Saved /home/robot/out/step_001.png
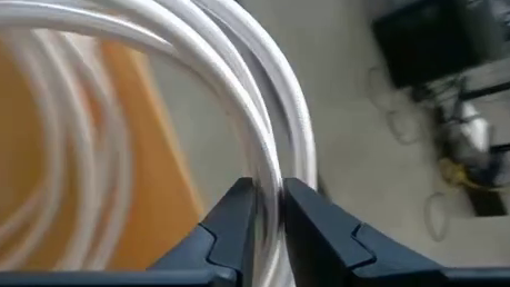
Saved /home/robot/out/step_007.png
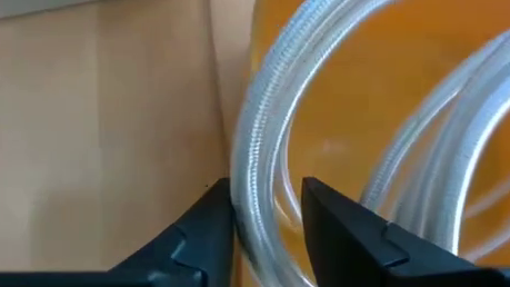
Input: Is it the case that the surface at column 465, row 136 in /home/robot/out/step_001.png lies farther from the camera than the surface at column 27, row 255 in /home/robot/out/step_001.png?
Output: yes
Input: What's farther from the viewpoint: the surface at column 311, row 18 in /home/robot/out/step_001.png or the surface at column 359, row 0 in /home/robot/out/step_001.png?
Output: surface at column 359, row 0 in /home/robot/out/step_001.png
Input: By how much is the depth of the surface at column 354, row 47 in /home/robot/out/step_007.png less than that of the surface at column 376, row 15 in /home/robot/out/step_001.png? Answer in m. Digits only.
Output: 2.12
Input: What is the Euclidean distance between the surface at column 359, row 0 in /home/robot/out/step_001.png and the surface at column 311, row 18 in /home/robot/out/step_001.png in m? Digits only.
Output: 0.55
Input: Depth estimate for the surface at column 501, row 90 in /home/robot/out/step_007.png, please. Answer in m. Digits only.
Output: 0.09
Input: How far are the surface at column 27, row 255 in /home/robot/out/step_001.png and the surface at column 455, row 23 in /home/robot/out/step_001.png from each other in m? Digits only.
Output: 2.28
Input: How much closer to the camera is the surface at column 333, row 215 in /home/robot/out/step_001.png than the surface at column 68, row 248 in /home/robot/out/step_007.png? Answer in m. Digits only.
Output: 0.06
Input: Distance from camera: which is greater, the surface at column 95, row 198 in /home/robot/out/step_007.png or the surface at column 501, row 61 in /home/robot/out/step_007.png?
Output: surface at column 95, row 198 in /home/robot/out/step_007.png
